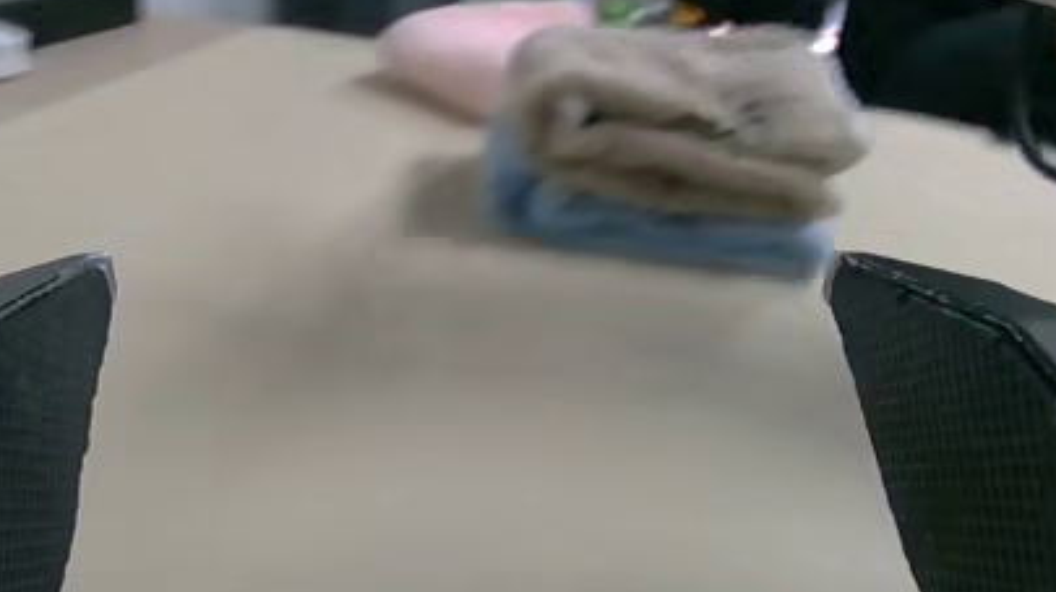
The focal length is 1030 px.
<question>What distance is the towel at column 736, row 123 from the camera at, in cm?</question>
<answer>The depth is 44.8 cm.</answer>
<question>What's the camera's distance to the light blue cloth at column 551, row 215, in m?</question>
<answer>The light blue cloth at column 551, row 215 sits about 0.466 m away.</answer>
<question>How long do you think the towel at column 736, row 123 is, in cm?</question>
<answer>around 15.3 cm</answer>
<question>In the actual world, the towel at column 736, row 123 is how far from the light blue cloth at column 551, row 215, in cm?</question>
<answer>Around 9.0 cm.</answer>
